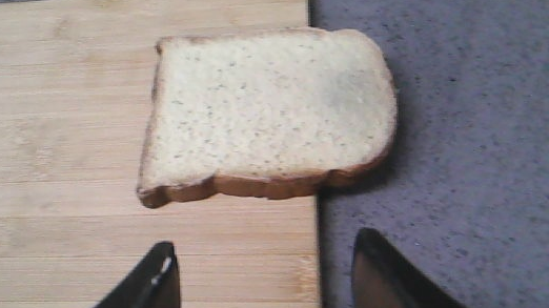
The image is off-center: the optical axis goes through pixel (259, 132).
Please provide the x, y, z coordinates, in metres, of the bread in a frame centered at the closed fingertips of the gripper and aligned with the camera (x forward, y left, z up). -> (0.165, -0.008, 0.042)
